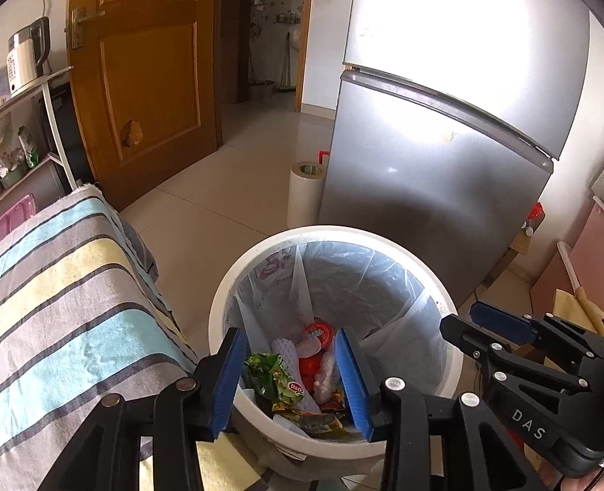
Prompt: Please report the distance between the lens and the surface at (456, 217). Report lengths in cm. Return JSON.
Response: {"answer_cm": 50.0}

Prompt: I wonder if the surface at (193, 305) is further away from the camera than the surface at (201, 232). Return JSON.
Response: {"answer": false}

Prompt: What's the distance from my viewpoint to the surface at (461, 254) (cm)? Return JSON.
Response: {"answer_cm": 54.5}

Prompt: How far away from the viewer does the surface at (416, 302) sit (cm)? Return JSON.
Response: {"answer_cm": 27.8}

Prompt: Range to the surface at (202, 146) (cm)? Return JSON.
Response: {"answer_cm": 136.0}

